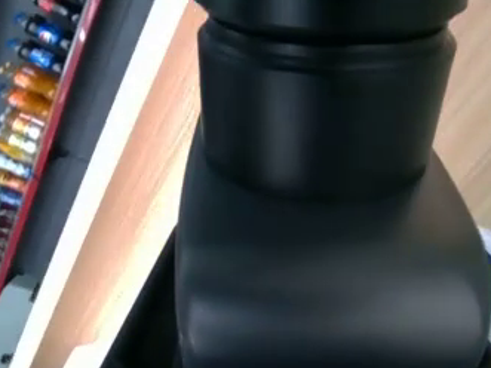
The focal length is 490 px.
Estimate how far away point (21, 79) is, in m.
1.800
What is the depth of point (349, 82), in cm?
5.6
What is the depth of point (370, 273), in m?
0.059
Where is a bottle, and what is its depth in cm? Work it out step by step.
Position in the image: (40, 30)
Edge pixels: (16, 13), (69, 47)
Size in pixels = sqrt((69 - 16)**2 + (47 - 13)**2) = 63 px
Actual size ~ 22.7 cm
Depth = focal length * actual size / size in pixels = 490 * 22.7 / 63 = 176.6 cm
